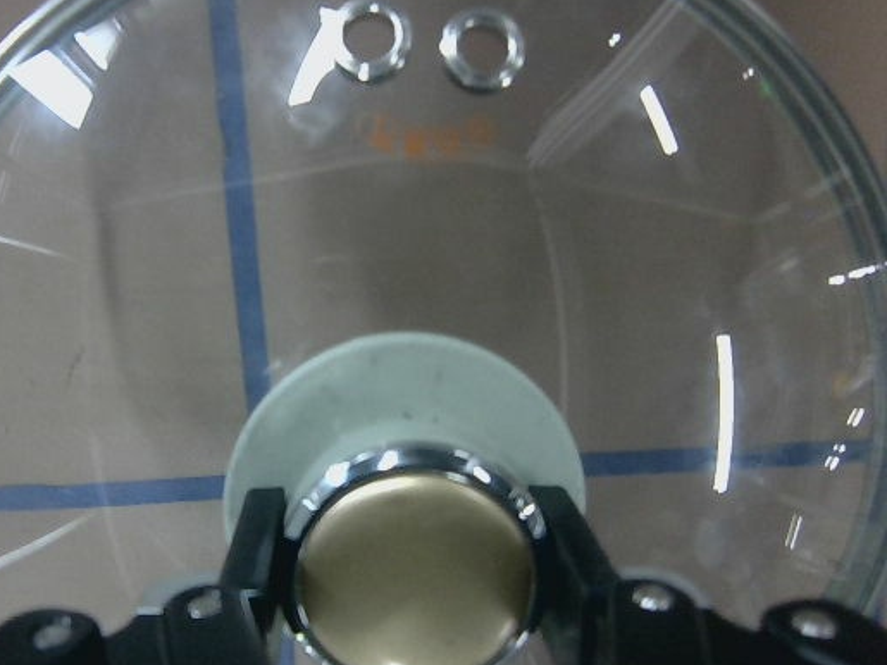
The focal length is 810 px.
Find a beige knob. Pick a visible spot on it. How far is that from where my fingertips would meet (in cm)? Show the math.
Where the fingertips would meet: at (407, 532), depth ≈ 15.9 cm
Beige knob: at (414, 564), depth ≈ 12.5 cm
Ahead = object depth - fingertip depth = 12.5 - 15.9 = -3.4 cm
Right of the fingertips ≈ -0.2 cm
Down from the fingertips ≈ -0.3 cm
Total distance = √(ahead² + right² + down²) = √((-3.4)² + (-0.2)² + (-0.3)²) = 3.4 cm
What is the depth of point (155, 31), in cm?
27.4
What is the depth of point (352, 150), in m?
0.285
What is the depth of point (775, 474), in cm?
30.1
